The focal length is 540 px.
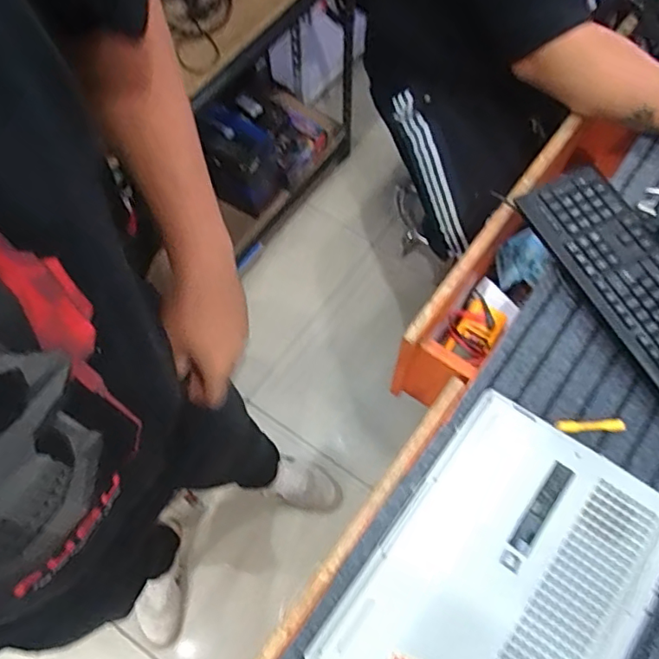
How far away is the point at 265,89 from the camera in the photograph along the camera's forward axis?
1.683 meters

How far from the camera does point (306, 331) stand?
1568mm

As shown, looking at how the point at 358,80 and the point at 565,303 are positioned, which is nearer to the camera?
the point at 565,303

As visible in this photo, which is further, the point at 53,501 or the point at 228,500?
the point at 228,500

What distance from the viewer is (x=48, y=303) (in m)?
0.243

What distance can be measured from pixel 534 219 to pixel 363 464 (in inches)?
32.91

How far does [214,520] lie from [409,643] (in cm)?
91.8

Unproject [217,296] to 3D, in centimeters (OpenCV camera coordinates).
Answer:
(-9.2, -2.4, 46.4)

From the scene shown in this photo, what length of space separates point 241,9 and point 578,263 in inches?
36.12

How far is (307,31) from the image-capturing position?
1.890 meters

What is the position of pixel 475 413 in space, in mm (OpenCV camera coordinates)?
(172, 100, 609)

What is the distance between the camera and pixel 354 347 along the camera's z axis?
5.082ft

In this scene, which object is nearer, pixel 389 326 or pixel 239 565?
pixel 239 565

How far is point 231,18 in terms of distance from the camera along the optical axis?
1.197m

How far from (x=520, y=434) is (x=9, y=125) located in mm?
533

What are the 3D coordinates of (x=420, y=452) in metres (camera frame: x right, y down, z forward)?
(0.107, 0.146, 0.608)

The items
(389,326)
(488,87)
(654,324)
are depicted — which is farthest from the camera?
(389,326)

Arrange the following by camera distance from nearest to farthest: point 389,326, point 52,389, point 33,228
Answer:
point 33,228 → point 52,389 → point 389,326

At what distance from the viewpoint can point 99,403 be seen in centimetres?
30.8

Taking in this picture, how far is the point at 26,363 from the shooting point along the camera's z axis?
0.241m

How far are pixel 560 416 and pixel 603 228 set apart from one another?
26.7 centimetres

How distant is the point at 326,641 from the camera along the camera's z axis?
499 mm

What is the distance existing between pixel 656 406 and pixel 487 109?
2.505ft
